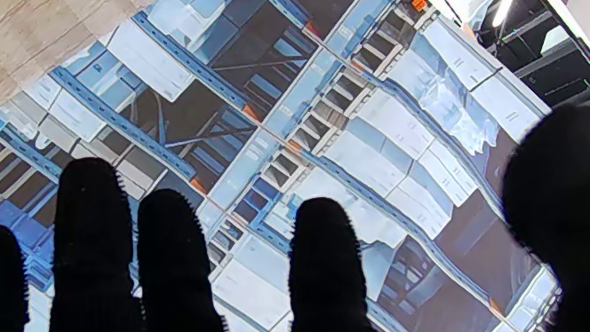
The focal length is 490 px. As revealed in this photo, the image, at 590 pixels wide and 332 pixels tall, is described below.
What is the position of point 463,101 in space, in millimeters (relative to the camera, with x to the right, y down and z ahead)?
(293, -112, 966)

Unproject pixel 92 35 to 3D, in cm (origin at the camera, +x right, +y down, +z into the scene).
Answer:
(-23.3, -15.1, 53.8)

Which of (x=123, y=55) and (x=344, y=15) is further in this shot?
(x=344, y=15)

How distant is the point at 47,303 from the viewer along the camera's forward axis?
0.404m

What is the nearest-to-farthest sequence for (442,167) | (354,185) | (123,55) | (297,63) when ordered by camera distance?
(123,55) → (354,185) → (297,63) → (442,167)

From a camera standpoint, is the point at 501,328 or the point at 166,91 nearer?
the point at 166,91

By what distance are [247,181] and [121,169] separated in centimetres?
15.6

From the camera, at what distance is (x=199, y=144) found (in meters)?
0.584

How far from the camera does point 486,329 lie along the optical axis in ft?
2.308

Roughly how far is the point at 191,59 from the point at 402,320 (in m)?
0.430

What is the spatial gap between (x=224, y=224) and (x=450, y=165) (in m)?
0.438

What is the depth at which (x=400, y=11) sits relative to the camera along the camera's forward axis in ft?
3.206

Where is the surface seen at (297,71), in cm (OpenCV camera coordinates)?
(-0.2, -13.7, 74.1)

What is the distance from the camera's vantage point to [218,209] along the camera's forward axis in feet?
1.815

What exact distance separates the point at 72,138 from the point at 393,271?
0.433 metres

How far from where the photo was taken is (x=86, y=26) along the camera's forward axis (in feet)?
1.632

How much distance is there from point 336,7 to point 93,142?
0.519 metres

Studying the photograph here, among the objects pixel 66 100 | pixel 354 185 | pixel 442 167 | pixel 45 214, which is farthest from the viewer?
pixel 442 167

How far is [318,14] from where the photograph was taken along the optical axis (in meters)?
0.840

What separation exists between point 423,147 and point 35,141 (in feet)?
1.892

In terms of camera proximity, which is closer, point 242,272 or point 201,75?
point 242,272

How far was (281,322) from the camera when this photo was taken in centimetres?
52.5

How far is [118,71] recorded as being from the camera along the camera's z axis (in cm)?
57.4
